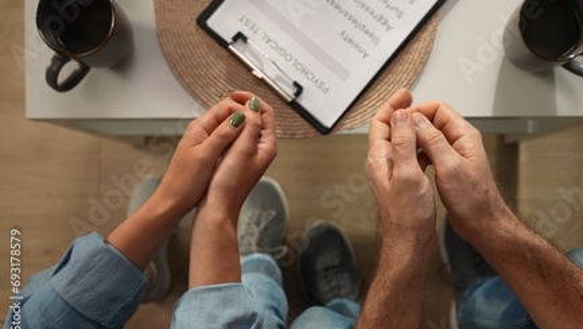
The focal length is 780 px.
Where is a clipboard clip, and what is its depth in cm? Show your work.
Position in the image: (260, 72)
Opposite edges: (232, 39), (296, 97)
Apparent span = sqrt((296 - 232)^2 + (97 - 39)^2) = 86 px
Real span: about 11.7 cm
Distance = focal length * real span / apparent span = 780 * 11.7 / 86 = 106.1 cm
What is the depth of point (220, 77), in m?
1.055
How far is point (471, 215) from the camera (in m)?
0.977
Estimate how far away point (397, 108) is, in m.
1.015
